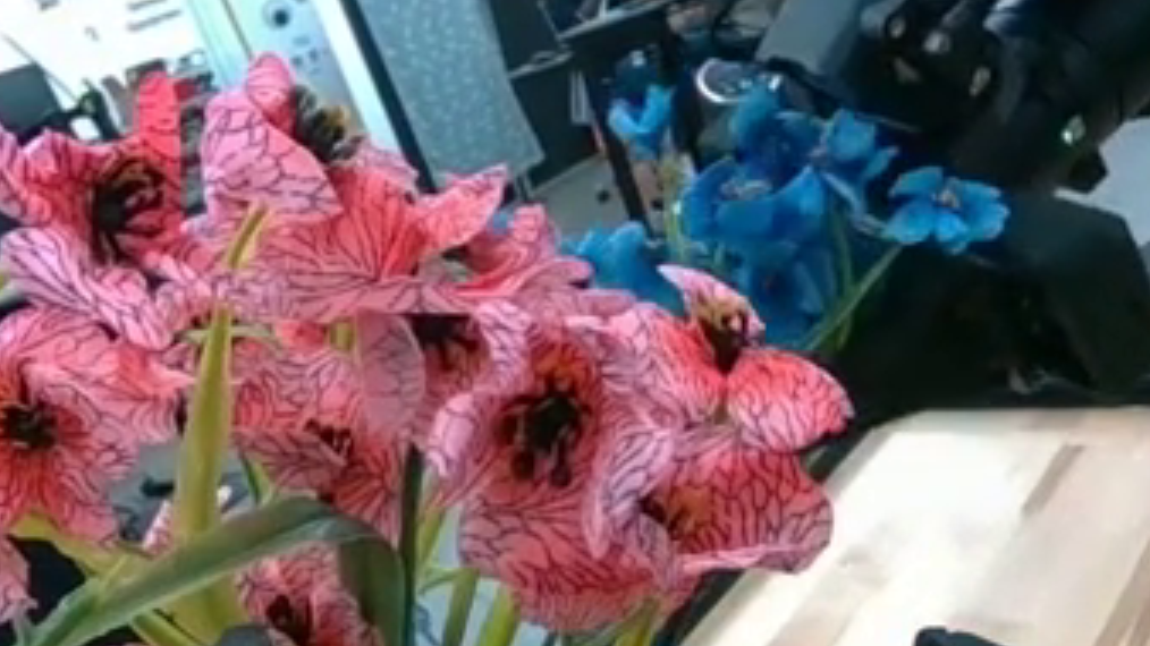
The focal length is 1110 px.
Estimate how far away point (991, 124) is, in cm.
32.9
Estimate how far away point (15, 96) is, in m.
3.037
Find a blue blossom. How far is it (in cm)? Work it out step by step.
Pixel: (950, 212)
Endpoints: (900, 201), (1004, 221)
Apparent size = sqrt((1004 - 900)**2 + (221 - 201)**2) = 106 px
Physical size ~ 2.7 cm
Distance = focal length * physical size / apparent size = 1110 * 2.7 / 106 = 28.3 cm
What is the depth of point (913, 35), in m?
0.309
